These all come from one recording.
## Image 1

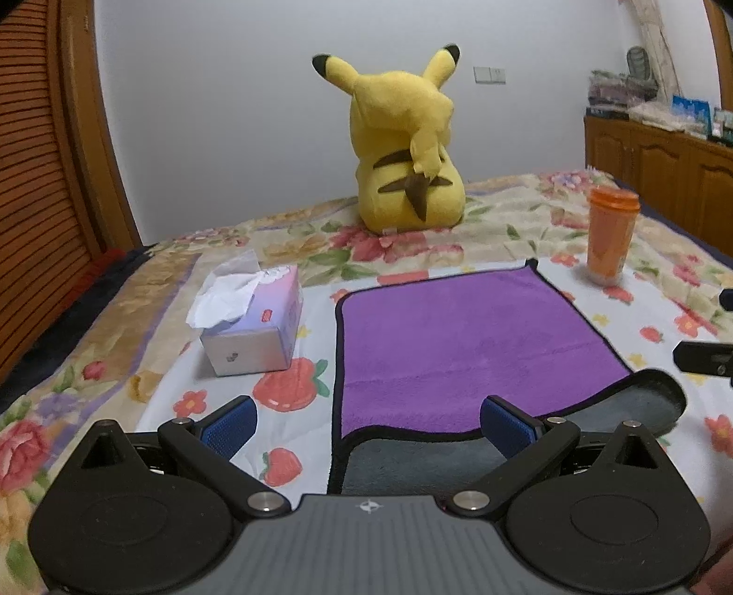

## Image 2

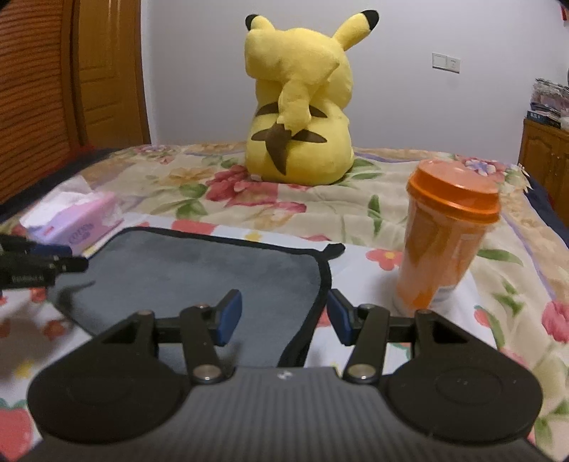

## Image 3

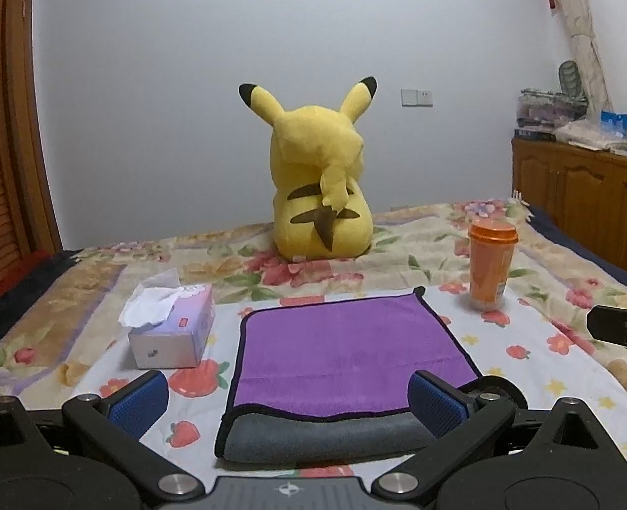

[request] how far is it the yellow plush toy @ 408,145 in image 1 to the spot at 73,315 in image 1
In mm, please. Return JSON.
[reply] {"answer_mm": 764}
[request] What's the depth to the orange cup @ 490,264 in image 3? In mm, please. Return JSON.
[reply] {"answer_mm": 536}
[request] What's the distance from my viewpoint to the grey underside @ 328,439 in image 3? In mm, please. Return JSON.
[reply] {"answer_mm": 310}
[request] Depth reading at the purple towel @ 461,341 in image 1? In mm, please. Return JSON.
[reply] {"answer_mm": 364}
